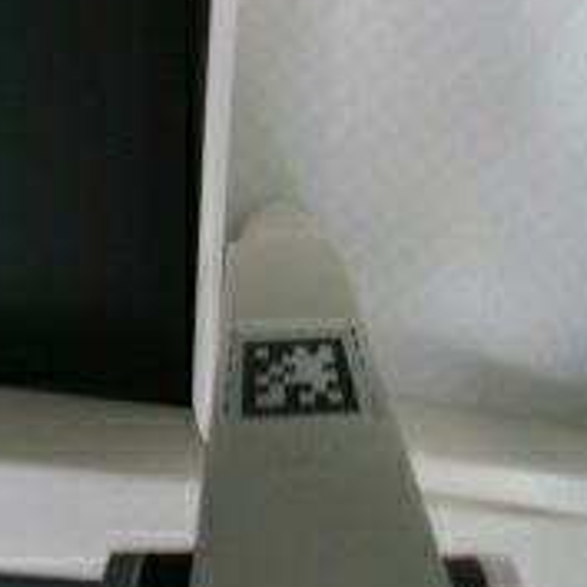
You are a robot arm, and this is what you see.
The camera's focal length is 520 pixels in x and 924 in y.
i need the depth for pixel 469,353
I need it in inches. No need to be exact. 7 inches
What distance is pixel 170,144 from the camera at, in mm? 167 millimeters
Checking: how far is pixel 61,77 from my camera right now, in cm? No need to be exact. 16 centimeters
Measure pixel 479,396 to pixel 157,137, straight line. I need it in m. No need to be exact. 0.12 meters
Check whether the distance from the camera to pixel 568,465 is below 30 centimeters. Yes
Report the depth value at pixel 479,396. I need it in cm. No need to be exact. 19 centimeters
